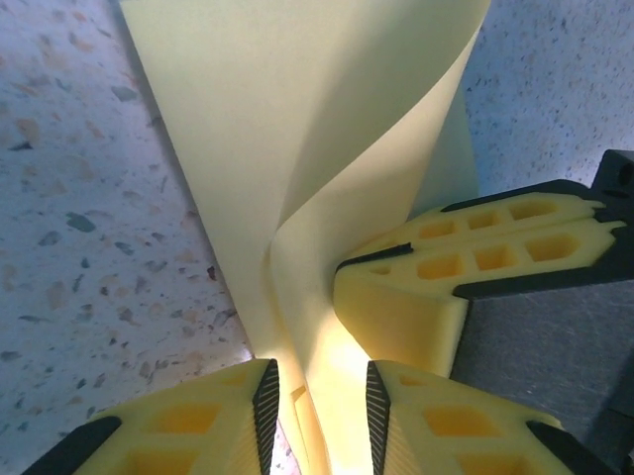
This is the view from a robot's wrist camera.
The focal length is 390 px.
**How far does the spot at x=425, y=360 lie from the point of view of this shot? Tell me briefly.**
Somewhere near 84 mm.

**From the spot at x=78, y=73, how far is the spot at x=205, y=312? Tell me briefly.**
Somewhere around 56 mm.

**how far past the spot at x=512, y=290 is the spot at x=367, y=89, depth-wise
Answer in a sentence.**
The gap is 31 mm.

**What depth would a depth sensor at the camera report for the spot at x=78, y=73? Tell me briefly.**
Around 70 mm.

**Say the depth of the spot at x=408, y=192. Tell me briefly.**
Roughly 120 mm from the viewpoint.

**Estimate depth: the spot at x=205, y=312. Answer in a sentence.**
The spot at x=205, y=312 sits about 93 mm away.

